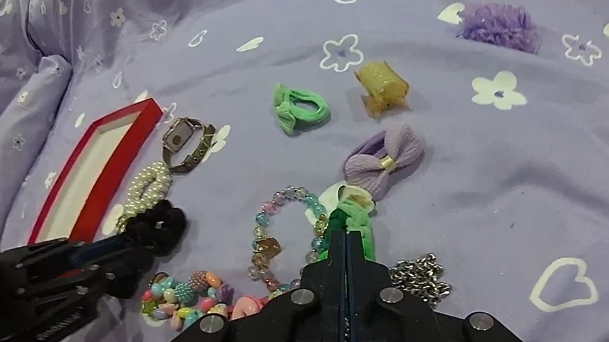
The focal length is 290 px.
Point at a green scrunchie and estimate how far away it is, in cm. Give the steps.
Location: (288, 112)
Edges: (276, 113), (317, 94)
Size in the image = √((317 - 276)² + (113 - 94)²) = 45 px
Real size ≈ 3.6 cm
Distance = focal length · real size / size in the image = 290 · 3.6 / 45 = 23.2 cm
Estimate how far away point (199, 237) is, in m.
0.190
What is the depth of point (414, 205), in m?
0.162
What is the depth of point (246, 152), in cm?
22.9
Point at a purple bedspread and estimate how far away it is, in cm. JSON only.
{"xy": [560, 193], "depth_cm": 13.5}
